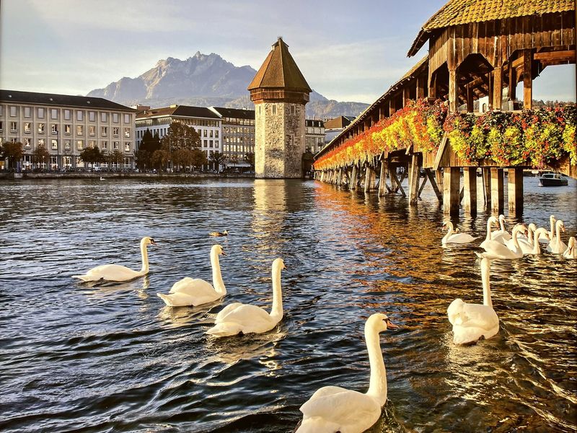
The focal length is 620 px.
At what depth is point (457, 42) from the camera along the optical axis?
65.8 feet

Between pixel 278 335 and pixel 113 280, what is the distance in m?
4.70

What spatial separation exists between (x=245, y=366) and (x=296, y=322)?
1897 mm

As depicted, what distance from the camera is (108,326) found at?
27.9ft

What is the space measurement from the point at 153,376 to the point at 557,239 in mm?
10921

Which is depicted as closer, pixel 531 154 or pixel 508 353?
pixel 508 353

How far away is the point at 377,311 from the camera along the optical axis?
909 centimetres

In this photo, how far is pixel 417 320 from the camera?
8.52 m

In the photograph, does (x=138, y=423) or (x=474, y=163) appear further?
(x=474, y=163)

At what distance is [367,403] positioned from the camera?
5184 mm

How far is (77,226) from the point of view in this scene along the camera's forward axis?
22.9 meters

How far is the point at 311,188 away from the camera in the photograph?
63.3 metres

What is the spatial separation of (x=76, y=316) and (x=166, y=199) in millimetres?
34004

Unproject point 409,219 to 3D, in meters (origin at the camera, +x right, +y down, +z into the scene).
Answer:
(4.66, 0.13, 23.84)

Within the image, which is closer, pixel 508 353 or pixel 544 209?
pixel 508 353

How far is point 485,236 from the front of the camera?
17.8 metres

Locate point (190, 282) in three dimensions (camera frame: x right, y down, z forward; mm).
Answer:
(-1519, 1026, 9609)

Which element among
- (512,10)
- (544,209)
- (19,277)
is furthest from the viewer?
(544,209)

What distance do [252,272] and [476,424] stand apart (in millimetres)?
7918

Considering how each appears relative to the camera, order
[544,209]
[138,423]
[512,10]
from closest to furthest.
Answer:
[138,423] → [512,10] → [544,209]

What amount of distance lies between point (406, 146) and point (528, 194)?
22.1 meters

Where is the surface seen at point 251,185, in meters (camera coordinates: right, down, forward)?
(-4.65, -3.84, 77.44)

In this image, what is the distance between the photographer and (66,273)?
498 inches
